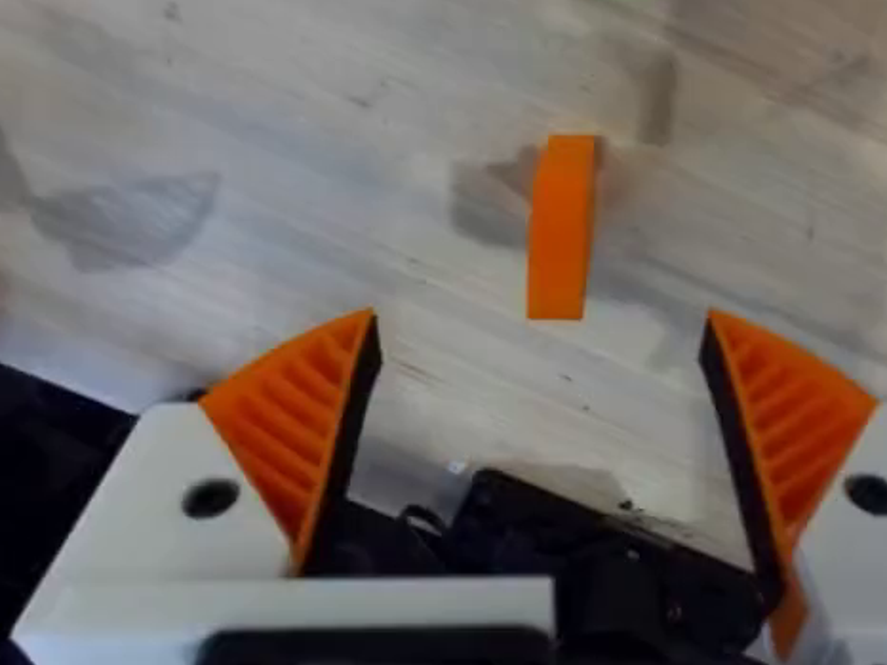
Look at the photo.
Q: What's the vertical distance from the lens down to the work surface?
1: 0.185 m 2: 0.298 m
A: 2
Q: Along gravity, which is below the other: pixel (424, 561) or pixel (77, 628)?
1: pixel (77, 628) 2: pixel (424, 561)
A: 2
